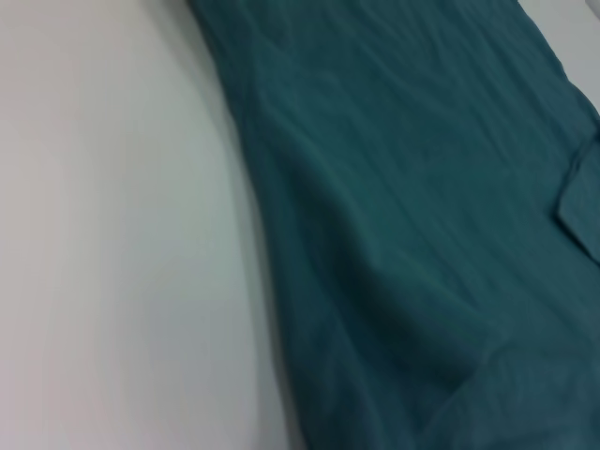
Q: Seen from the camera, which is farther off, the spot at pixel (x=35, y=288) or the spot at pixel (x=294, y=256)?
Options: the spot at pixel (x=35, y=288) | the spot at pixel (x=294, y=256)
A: the spot at pixel (x=294, y=256)
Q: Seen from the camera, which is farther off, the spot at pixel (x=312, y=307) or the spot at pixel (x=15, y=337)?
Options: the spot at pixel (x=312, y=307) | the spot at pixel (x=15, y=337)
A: the spot at pixel (x=312, y=307)
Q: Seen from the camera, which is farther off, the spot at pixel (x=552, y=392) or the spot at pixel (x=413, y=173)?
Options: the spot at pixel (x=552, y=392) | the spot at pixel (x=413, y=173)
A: the spot at pixel (x=413, y=173)
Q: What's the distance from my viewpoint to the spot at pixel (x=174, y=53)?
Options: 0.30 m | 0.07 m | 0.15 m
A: 0.30 m
